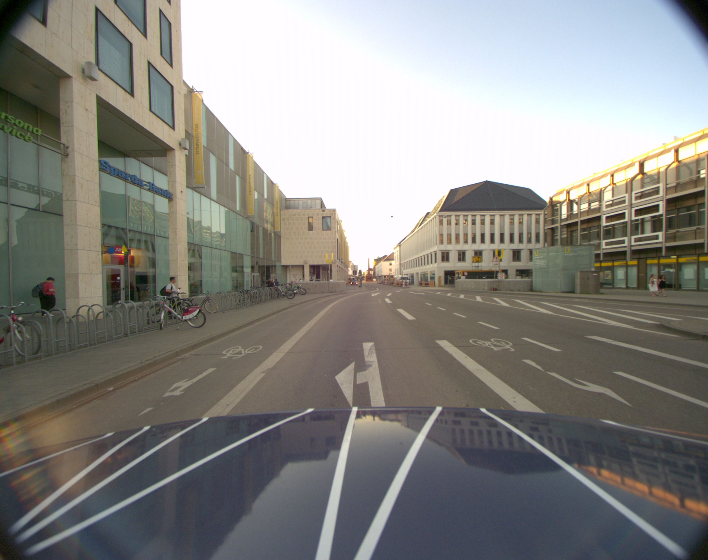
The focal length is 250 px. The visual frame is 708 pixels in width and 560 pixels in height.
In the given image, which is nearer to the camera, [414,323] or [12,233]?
[414,323]

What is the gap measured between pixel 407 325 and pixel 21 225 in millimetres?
15978

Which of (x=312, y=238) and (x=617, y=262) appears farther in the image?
(x=312, y=238)

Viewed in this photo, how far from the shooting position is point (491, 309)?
36.0 ft

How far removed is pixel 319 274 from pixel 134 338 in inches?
1603

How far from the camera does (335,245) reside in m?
44.2

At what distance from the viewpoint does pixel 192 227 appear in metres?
20.7

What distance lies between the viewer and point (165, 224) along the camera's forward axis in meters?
17.8

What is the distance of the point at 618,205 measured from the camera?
81.4 feet

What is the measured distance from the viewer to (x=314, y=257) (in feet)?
145

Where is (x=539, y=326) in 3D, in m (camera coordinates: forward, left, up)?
(7.32, -5.41, -1.27)

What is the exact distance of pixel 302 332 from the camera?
7685mm

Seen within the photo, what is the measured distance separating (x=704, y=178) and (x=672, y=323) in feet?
77.6

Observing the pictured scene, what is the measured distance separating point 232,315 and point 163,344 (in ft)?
17.1

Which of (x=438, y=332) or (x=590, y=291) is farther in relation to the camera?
(x=590, y=291)

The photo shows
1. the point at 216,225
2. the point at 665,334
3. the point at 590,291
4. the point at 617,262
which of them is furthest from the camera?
the point at 617,262

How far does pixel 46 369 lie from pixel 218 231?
2200cm

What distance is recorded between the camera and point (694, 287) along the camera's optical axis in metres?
20.5

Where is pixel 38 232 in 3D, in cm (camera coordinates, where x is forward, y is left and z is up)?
(1072, 1366, 219)

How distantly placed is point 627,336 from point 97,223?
17790mm

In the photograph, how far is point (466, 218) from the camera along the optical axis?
4409cm

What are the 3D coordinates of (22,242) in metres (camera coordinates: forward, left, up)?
(10.25, 13.73, 1.67)

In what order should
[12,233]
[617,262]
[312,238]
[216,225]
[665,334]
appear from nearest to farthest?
[665,334], [12,233], [216,225], [617,262], [312,238]
